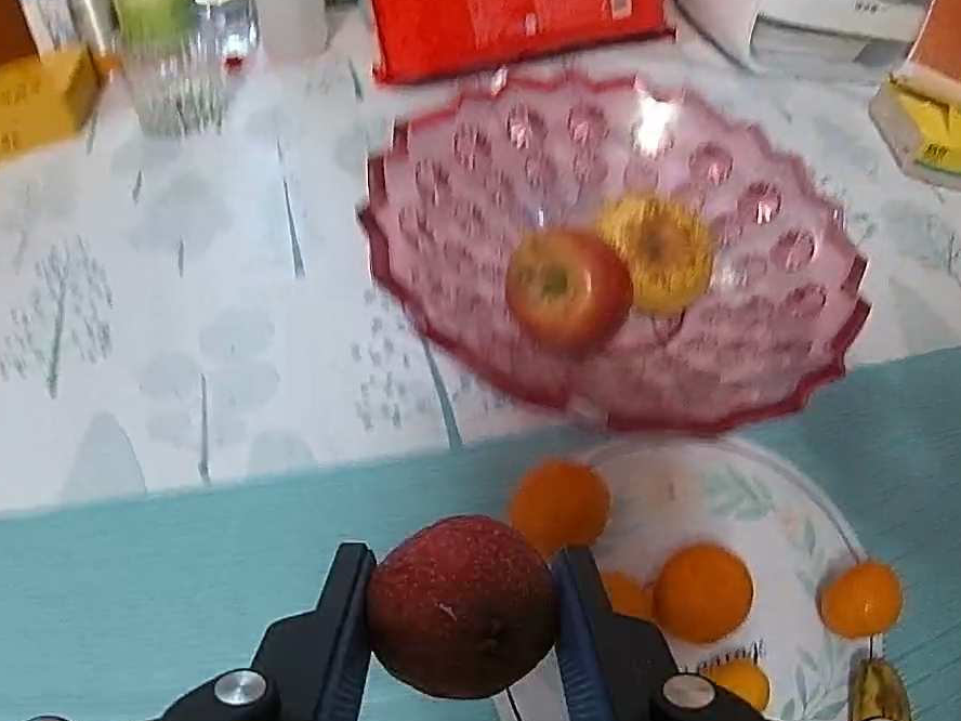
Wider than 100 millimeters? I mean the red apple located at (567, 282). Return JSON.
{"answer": false}
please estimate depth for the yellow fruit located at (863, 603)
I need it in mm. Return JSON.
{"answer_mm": 249}
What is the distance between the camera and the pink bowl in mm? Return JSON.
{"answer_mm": 395}
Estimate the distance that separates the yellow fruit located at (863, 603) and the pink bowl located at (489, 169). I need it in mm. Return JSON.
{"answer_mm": 320}
